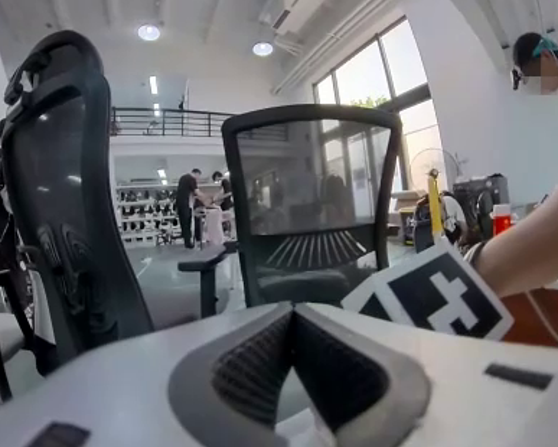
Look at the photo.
(1) Work out how far the point at (153, 192) is from the camera's viewpoint. (Unit: metres) Digits only.
Solution: 4.58
(2) Tell me the distance from the camera to the point at (475, 85). (Unit: metres) Digits only.
Solution: 2.00
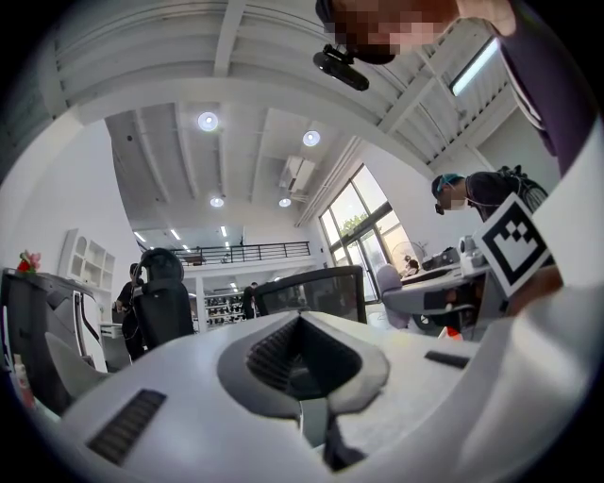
(3) Work out how far the point at (288, 114) is from the camera's viewpoint. (Unit: metres) Digits only.
Solution: 3.28
(4) Tell me the distance from the camera to the point at (292, 251). (Unit: metres) Digits only.
Solution: 6.27
